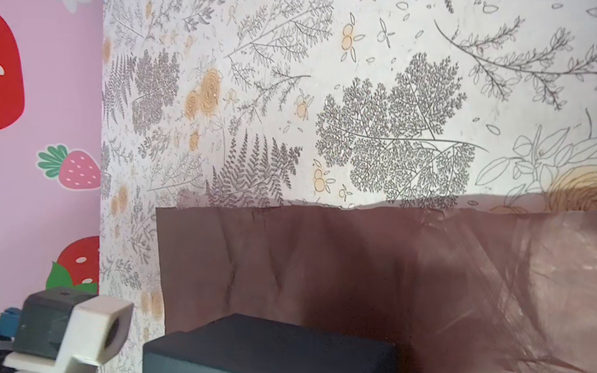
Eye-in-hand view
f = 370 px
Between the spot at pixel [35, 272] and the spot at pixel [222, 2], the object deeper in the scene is the spot at pixel [35, 272].
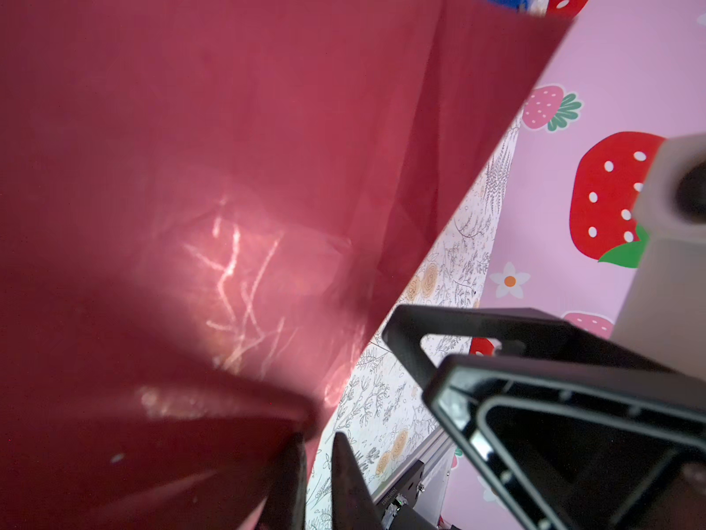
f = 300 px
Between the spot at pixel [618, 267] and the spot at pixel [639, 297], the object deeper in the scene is the spot at pixel [618, 267].
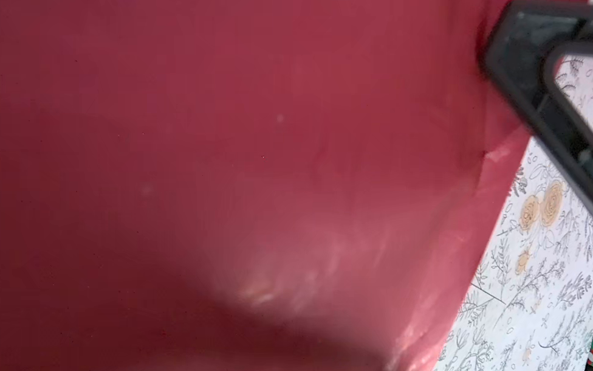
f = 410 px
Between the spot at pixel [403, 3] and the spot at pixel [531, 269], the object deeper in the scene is the spot at pixel [531, 269].
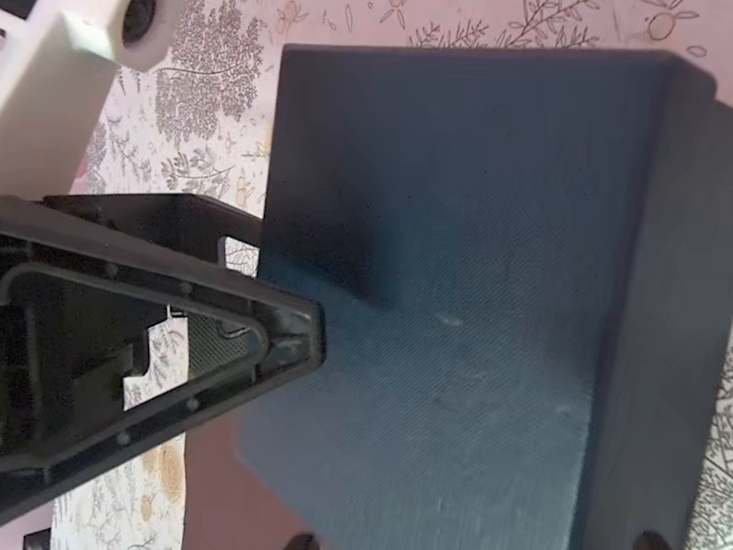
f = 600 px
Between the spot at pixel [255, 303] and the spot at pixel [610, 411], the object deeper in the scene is the spot at pixel [255, 303].
